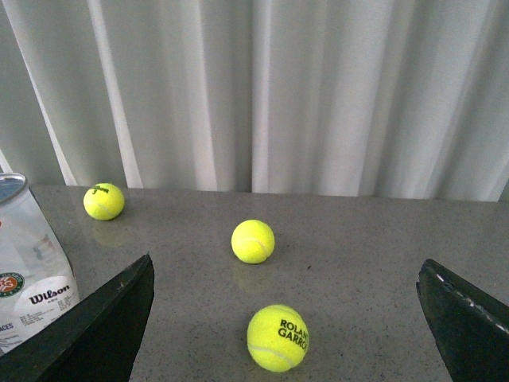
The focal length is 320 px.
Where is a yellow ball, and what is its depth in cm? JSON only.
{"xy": [278, 337], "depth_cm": 31.4}
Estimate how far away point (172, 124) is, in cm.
65.7
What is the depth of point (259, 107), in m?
0.598
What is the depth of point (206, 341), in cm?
37.8
